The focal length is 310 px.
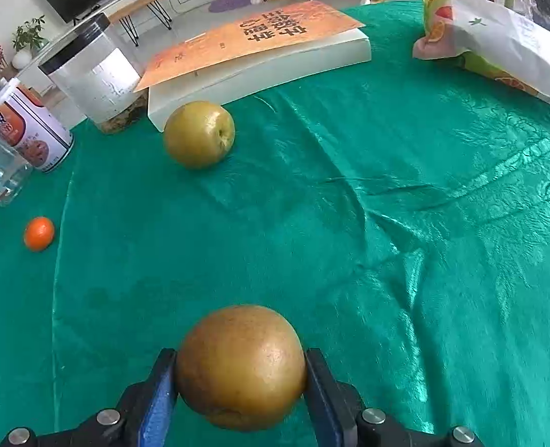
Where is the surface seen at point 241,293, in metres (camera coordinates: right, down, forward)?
(-0.018, 0.038, 0.167)

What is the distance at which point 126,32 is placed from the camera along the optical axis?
2.032 m

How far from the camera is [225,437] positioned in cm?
12.7

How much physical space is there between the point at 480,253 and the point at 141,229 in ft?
0.719

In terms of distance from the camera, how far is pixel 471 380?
0.373ft

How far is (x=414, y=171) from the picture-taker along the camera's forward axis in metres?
0.180

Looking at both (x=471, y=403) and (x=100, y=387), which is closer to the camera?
(x=471, y=403)

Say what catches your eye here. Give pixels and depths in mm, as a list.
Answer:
- small mandarin (38, 233): 225 mm
- white box (264, 71): 245 mm
- golden-brown pear (240, 367): 87 mm

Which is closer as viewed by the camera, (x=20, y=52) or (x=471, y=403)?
(x=471, y=403)

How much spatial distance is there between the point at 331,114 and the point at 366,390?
0.184 m

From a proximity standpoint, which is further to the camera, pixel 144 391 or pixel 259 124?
pixel 259 124

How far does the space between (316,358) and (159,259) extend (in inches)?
5.14

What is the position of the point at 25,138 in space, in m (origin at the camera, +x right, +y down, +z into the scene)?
(-0.273, -0.111, 0.262)

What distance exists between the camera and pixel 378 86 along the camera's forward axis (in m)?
0.229

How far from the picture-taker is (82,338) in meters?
0.178

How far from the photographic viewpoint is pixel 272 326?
0.318 ft

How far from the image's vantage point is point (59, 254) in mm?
227

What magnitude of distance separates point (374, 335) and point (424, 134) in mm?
139
